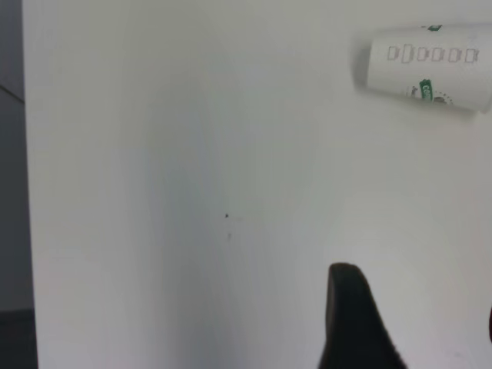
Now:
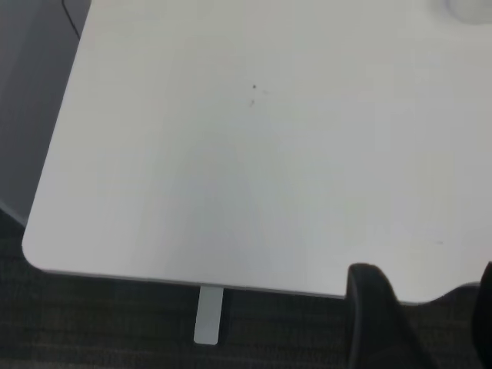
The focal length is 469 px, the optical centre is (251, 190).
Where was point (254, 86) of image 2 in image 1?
[228, 215]
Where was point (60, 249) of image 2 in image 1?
out of view
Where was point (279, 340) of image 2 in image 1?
hidden
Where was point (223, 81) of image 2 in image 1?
[195, 221]
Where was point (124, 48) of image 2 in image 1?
[82, 207]
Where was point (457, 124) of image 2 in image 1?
[448, 210]
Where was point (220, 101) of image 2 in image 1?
[197, 244]
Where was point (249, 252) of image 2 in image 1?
out of view
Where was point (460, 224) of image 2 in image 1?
[473, 327]
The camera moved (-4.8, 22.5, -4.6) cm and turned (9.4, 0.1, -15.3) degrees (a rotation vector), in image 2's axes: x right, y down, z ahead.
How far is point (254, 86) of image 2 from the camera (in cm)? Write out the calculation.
Same point in image 1: (228, 215)
Lens distortion: small
With the camera's turn undone = (228, 215) rotated by (-9.4, -0.1, 15.3) degrees = (210, 285)
Disparity in y = 285 − 86 = 199 px
Pixels from centre = 285 − 190 = 95 px
Depth = (focal length × move down − pixels from centre × move ahead) / disparity = (469 × 22.5 − 95 × (-4.6)) / 199 = (10552.5 − (-437)) / 199 = 10989.5 / 199 = 55.2 cm
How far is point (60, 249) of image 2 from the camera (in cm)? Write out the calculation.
Same point in image 1: out of view, so can't triangulate
Estimated depth ≈ 47.6 cm
